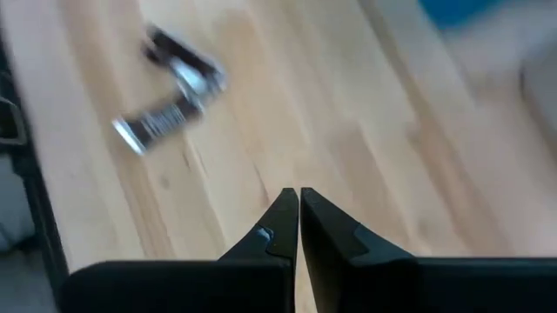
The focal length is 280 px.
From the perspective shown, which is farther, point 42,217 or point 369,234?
point 42,217

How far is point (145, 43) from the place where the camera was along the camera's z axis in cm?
25.2

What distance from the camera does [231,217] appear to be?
22.9 centimetres

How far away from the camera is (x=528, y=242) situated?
7.75 inches

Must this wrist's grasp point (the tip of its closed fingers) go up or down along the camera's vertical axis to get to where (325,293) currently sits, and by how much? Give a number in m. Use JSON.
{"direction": "down", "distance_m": 0.019}

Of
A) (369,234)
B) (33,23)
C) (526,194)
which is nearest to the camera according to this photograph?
(369,234)

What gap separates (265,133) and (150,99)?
109 mm

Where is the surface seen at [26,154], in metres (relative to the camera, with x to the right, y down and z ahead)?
(-0.229, -0.001, 0.257)

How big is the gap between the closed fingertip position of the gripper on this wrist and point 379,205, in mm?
126

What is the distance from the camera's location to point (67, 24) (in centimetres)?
27.3

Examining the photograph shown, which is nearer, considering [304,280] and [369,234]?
[369,234]

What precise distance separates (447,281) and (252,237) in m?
0.042

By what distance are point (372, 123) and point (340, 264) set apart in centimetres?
17.6

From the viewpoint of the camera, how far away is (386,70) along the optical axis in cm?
22.5

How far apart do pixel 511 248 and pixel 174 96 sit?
28.4 centimetres

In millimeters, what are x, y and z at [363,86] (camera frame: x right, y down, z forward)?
(69, -55, 226)

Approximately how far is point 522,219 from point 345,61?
0.567ft

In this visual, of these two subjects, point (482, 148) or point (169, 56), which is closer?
point (482, 148)

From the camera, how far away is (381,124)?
0.724 feet

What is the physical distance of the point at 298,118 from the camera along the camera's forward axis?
231 mm

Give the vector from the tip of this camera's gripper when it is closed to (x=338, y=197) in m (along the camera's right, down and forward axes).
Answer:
(0.037, 0.015, 0.110)

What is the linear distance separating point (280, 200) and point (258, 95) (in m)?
0.160

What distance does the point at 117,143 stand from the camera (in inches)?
9.88

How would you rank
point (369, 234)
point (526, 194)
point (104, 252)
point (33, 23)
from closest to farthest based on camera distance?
point (369, 234), point (526, 194), point (104, 252), point (33, 23)

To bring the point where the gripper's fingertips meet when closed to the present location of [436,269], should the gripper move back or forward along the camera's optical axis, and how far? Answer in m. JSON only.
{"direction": "back", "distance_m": 0.074}

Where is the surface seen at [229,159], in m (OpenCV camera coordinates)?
(-0.039, 0.004, 0.235)

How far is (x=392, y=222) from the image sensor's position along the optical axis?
21.1cm
